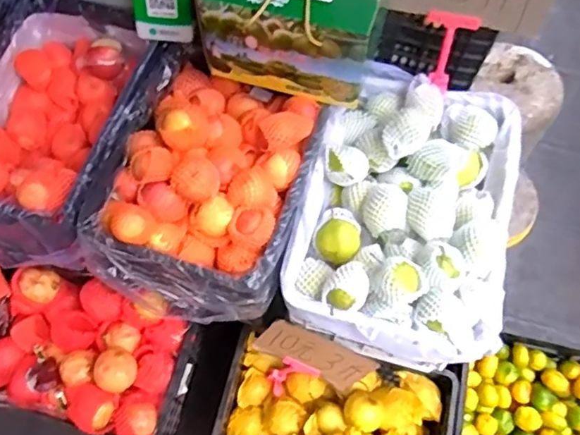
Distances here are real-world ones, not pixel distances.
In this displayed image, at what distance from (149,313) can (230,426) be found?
1.070 feet

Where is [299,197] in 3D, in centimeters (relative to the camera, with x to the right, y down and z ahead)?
(1.5, -3.6, 96.8)

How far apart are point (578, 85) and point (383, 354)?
1.363m

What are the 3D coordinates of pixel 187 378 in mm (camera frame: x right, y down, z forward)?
(-249, 392, 1289)

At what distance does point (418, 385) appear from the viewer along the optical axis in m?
1.205

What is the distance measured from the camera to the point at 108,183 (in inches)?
38.49

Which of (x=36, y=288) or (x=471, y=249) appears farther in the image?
(x=36, y=288)

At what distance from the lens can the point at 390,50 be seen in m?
1.114

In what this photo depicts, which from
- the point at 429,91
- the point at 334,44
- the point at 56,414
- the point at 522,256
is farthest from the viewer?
the point at 522,256

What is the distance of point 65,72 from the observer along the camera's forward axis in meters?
1.217

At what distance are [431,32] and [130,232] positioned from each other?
0.679 meters

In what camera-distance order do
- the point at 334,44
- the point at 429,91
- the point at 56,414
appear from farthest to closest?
the point at 56,414
the point at 429,91
the point at 334,44

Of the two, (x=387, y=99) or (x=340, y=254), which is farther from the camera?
(x=387, y=99)

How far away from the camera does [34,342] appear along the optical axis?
4.148ft

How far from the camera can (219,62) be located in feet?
3.339

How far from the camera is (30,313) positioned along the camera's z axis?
4.392ft

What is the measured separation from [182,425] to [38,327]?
441 mm

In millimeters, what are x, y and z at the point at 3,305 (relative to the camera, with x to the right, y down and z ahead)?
(-710, 218, 1273)

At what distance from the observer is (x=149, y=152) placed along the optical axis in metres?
0.929

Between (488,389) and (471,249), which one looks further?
(488,389)

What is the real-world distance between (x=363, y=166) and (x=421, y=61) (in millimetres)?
274

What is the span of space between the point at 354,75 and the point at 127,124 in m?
0.434

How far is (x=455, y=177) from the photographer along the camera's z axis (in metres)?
0.999
